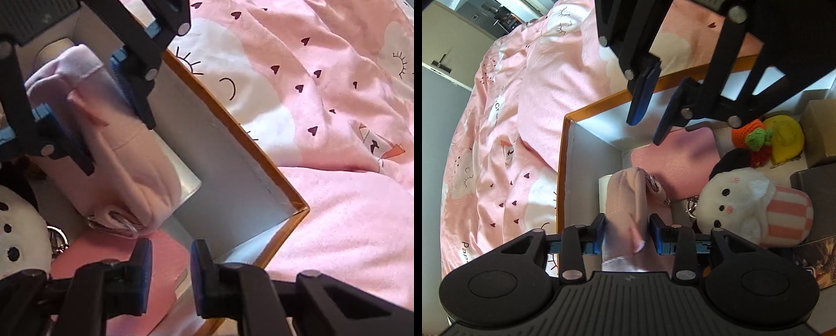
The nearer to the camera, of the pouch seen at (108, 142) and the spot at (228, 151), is the pouch seen at (108, 142).
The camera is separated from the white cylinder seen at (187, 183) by 22.5 cm.
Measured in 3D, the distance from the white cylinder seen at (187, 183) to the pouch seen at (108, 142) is 6.4 cm.
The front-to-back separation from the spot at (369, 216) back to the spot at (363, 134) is 13.9 cm.
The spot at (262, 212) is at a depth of 21.9 cm.
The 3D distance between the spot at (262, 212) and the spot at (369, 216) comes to 12.5 cm.
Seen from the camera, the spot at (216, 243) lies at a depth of 26.4 cm.
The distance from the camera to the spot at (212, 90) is 33.7 cm.
